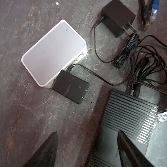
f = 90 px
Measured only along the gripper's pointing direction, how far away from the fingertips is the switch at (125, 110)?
The approach-axis offset between the TCP and the switch at (125, 110) is 39 mm.
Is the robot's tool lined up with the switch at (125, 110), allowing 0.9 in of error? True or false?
False.
